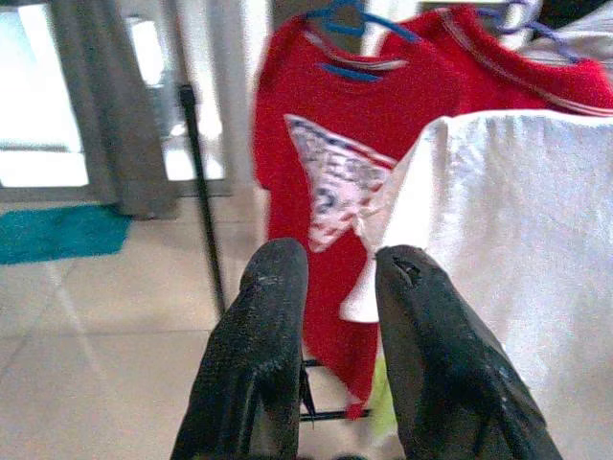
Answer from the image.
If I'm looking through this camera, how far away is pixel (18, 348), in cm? 107.7
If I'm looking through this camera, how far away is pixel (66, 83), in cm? 121.4
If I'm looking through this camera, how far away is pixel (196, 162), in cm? 60.2
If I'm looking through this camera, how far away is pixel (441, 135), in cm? 33.6
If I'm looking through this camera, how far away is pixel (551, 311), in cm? 37.7
